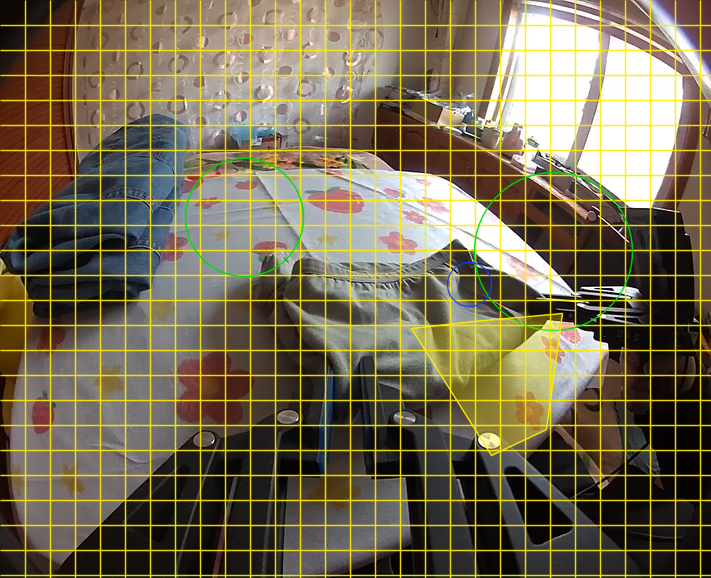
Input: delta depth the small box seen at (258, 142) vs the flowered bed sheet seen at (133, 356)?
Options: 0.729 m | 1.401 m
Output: 1.401 m
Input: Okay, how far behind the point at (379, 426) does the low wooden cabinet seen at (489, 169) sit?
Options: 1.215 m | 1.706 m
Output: 1.215 m
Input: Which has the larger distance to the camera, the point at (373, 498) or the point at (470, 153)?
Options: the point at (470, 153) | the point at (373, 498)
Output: the point at (470, 153)
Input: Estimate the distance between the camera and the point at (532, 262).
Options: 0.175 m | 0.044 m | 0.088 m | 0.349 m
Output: 0.349 m
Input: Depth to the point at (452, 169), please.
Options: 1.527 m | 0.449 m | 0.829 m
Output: 1.527 m
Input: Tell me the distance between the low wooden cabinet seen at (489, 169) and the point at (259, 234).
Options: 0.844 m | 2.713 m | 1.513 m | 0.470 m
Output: 1.513 m
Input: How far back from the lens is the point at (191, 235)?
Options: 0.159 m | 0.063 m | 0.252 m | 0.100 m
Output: 0.252 m
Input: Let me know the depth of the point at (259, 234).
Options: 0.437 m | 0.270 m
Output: 0.270 m
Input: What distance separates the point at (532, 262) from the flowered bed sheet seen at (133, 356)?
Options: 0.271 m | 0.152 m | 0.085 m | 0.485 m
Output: 0.485 m
